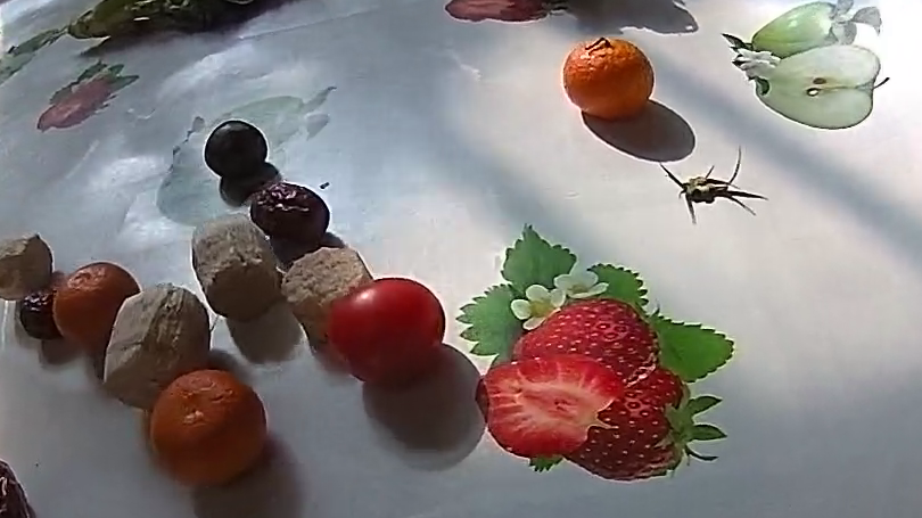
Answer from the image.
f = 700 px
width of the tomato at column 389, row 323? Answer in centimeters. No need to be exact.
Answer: 3
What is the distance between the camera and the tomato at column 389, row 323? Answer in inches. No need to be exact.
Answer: 7
